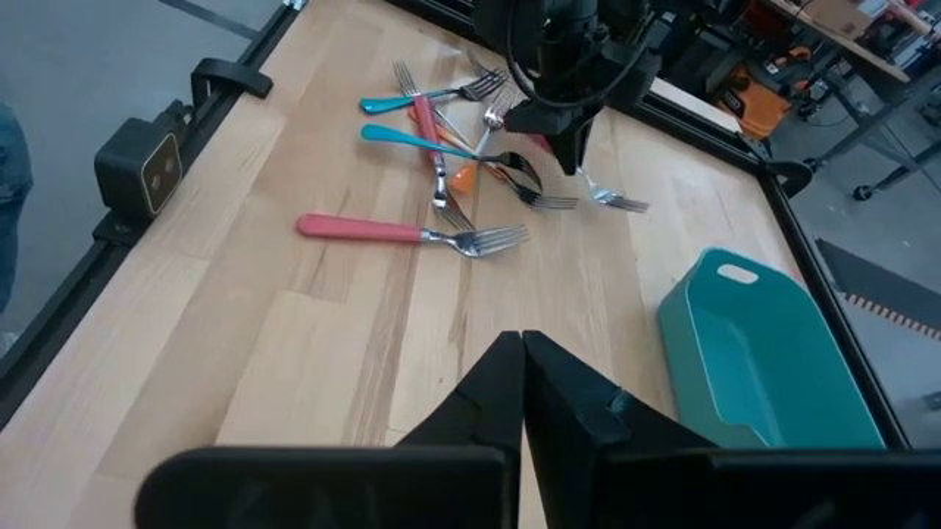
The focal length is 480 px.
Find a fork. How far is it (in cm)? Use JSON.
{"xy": [475, 243], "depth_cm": 42.8}
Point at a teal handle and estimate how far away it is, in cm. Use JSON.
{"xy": [377, 132], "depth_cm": 43.8}
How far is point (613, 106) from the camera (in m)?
0.704
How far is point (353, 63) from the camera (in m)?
0.509
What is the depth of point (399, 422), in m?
0.310
